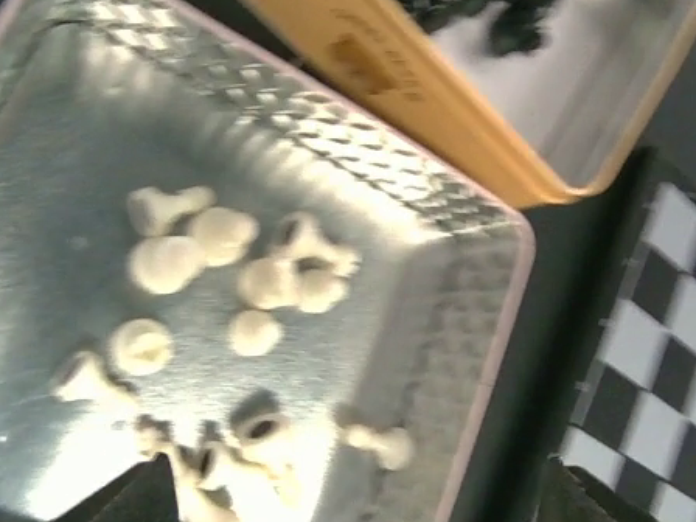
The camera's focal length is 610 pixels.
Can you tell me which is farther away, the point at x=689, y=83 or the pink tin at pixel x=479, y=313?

point at x=689, y=83

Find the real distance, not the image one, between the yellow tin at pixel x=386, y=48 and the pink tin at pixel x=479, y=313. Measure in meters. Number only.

0.098

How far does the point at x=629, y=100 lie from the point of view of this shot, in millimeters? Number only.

244

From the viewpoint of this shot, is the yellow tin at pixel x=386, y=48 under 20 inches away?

yes

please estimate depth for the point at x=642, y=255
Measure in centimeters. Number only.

28.5

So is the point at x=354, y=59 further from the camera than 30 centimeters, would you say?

no

